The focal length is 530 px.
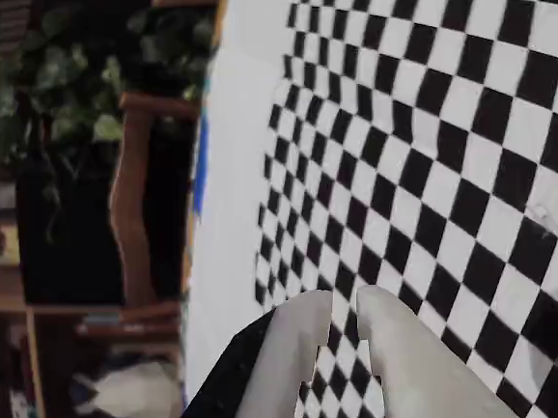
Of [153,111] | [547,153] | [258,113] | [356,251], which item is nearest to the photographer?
[547,153]

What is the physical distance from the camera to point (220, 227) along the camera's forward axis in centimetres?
53.9

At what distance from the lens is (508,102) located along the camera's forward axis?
7.17 inches

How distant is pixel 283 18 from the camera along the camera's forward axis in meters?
0.394

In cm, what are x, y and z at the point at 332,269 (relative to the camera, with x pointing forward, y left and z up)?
(31.5, -3.2, -3.6)

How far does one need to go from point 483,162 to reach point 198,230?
1.541 feet

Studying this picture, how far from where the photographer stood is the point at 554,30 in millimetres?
157

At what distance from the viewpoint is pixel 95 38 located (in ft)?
3.162

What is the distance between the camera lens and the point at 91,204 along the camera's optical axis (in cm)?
102.7

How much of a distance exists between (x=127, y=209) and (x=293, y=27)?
54.4cm

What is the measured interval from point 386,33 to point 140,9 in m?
0.864

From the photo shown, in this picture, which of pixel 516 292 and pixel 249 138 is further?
pixel 249 138

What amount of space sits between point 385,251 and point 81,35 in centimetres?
91.4

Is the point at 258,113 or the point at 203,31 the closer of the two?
the point at 258,113

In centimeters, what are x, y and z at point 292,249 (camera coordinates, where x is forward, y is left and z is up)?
(37.1, -0.9, -2.8)

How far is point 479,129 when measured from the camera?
197mm

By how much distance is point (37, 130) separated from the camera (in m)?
0.945

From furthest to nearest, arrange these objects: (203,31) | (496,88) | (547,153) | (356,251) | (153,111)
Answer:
(203,31), (153,111), (356,251), (496,88), (547,153)

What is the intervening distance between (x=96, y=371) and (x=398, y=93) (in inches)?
51.94

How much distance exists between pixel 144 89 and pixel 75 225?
0.314 m

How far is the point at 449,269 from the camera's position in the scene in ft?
0.705

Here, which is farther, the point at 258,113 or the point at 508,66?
the point at 258,113

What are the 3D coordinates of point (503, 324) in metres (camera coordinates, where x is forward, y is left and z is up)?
(0.182, -0.085, -0.044)
